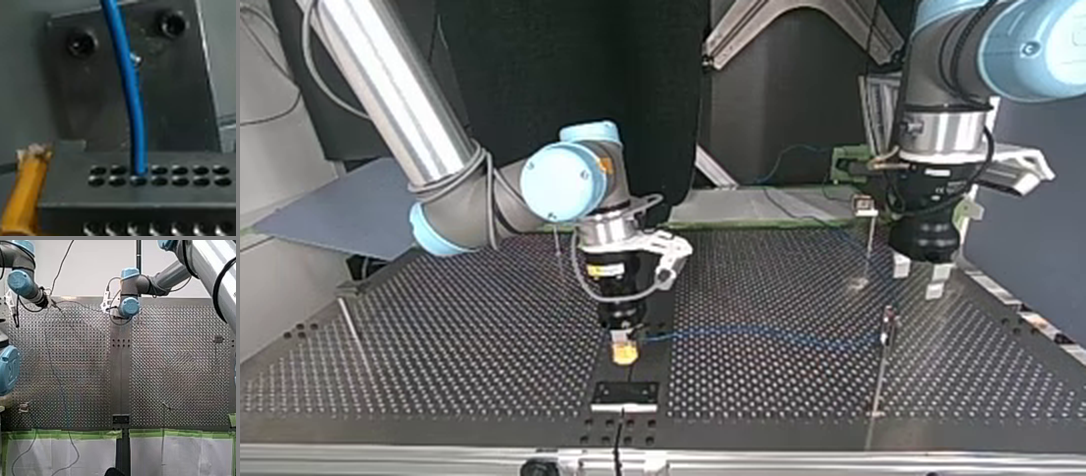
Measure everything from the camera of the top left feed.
Is the gap between the camera and the small bolted plate at (184, 76) smaller than 10 centimetres?
No
How far is the surface at (157, 100) from me, looking through this camera in centimetres? A rough figure will do. Leave out the unit.
22
What's the distance to the surface at (186, 76) from the camera position in centimetres? A rough figure will do. Leave out the unit.
22
Work out how far the surface at (18, 23) is from the camera's viewpoint. (Unit: centimetres) A rough figure will do. Leave out the unit.
22
From this vantage point, how far off is the surface at (102, 120) in centimetres? A rough figure will do. Leave out the unit.
22
